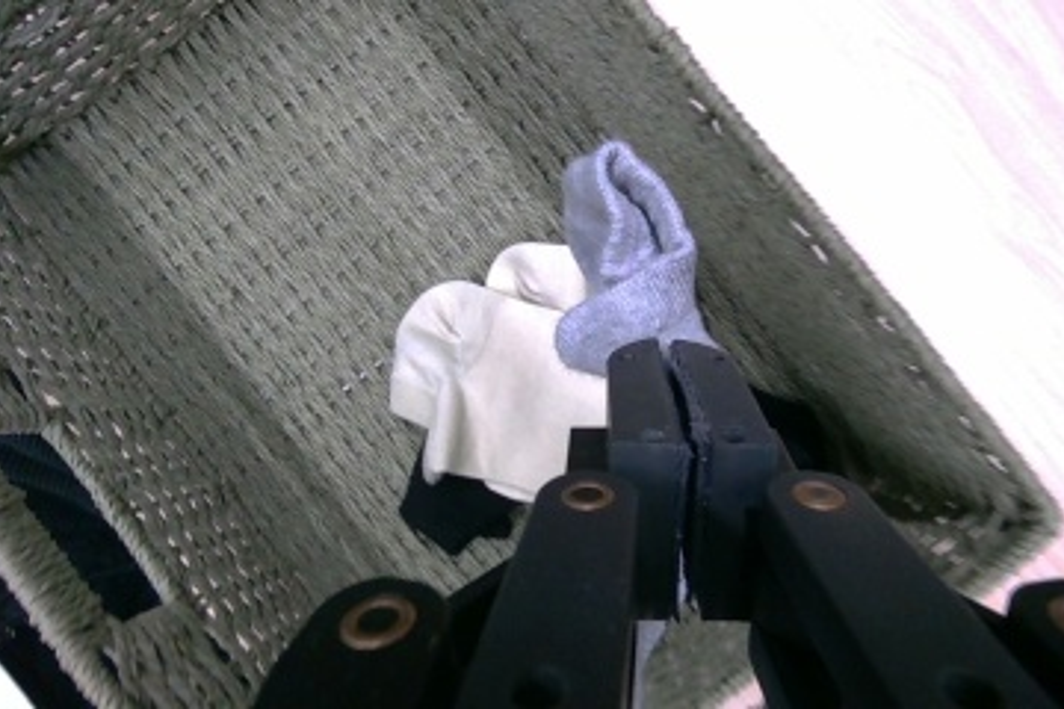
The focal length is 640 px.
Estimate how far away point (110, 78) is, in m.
0.304
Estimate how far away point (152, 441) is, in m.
0.283
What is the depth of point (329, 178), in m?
0.312
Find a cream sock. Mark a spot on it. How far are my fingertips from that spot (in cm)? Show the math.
Where the fingertips would meet: at (658, 391), depth: about 11.2 cm
Cream sock: at (486, 388), depth: about 27.6 cm
Ahead = object depth - fingertip depth = 27.6 - 11.2 = 16.4 cm
Right of the fingertips: about -6.1 cm
Down from the fingertips: about 0.8 cm
Straight-line distance = sqrt(ahead^2 + right^2 + down^2) = sqrt(16.4^2 + (-6.1)^2 + 0.8^2) = 17.5 cm
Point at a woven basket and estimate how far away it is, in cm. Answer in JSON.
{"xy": [270, 161], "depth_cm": 31.2}
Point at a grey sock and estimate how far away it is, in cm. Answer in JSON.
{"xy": [633, 243], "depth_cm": 13.5}
